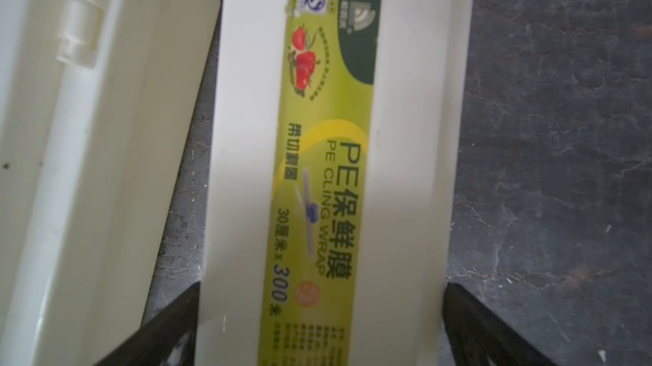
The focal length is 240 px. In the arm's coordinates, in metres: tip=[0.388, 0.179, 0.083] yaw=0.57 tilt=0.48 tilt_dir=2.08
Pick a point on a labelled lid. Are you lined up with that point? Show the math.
Labelled lid: pixel (326, 164)
Going straight down, the gripper lands at: (335, 293)
Offset right in the image ~ -0.004 m
Offset up in the image ~ 0.048 m
Image right, in the arm's axes = (cos(yaw), sin(yaw)) = (cos(0.57), sin(0.57)) = (0.842, 0.540)
Image up, in the arm's axes = (-sin(yaw), cos(yaw)) = (-0.540, 0.842)
Move = offset right * image right + offset up * image up = -0.004 * (0.842, 0.540) + 0.048 * (-0.540, 0.842) = (-0.029, 0.038) m
Target = tip + move = (0.388, 0.179) + (-0.029, 0.038) = (0.359, 0.217) m
Distance to move = sqrt((-0.029)**2 + 0.038**2) = 0.048 m
Lined up (within 0.02 m)? 0.048 >= 0.02, so no
